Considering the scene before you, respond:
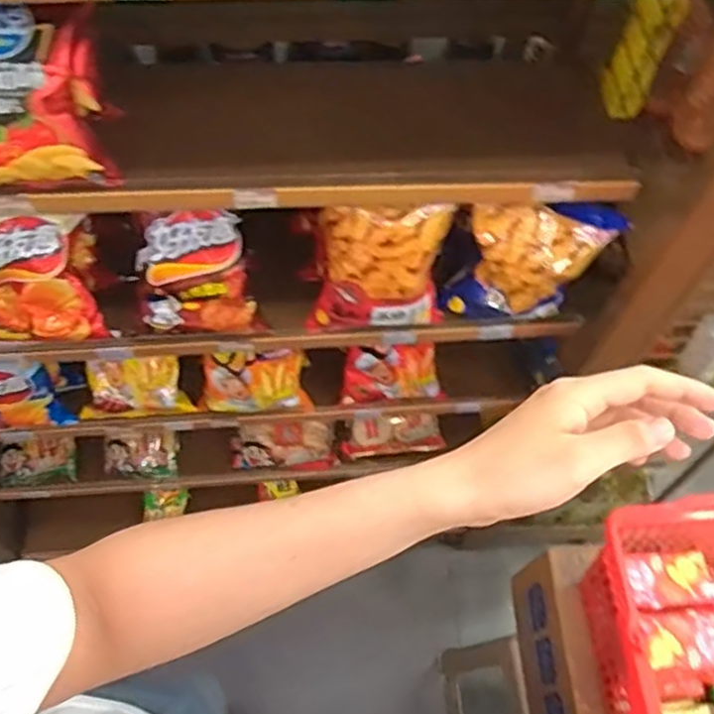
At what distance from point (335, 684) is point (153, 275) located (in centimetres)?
117.2

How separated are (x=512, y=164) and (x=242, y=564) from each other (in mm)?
549

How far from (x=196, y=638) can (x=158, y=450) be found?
892 millimetres

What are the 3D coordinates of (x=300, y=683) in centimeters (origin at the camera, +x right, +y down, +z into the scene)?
(-12.7, 73.9, 167.4)

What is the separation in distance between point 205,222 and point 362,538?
1.663 ft

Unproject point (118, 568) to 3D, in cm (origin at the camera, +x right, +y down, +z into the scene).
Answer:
(-14.1, 12.5, 43.4)

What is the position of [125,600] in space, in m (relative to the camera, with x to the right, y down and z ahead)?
(-0.134, 0.141, 0.424)

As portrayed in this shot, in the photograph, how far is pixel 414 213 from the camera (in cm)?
80.6

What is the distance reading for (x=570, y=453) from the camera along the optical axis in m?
0.398

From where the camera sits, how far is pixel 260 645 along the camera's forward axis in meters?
1.705

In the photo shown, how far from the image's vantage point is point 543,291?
851 mm

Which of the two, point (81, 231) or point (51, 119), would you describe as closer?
point (51, 119)

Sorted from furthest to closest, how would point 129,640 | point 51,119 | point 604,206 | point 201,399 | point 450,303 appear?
point 201,399
point 450,303
point 604,206
point 51,119
point 129,640

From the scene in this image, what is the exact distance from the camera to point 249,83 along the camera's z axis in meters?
0.935

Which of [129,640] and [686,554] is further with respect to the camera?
[686,554]

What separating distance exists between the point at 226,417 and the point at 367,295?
14.80 inches

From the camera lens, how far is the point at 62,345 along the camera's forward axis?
0.895 m

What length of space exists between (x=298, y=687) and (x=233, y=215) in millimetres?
1238

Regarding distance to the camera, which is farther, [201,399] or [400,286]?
[201,399]

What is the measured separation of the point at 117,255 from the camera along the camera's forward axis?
1.053m

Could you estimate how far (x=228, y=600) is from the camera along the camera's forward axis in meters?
0.431

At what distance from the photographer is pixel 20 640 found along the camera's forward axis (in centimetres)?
36.5

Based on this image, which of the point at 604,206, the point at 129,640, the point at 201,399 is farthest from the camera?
the point at 201,399
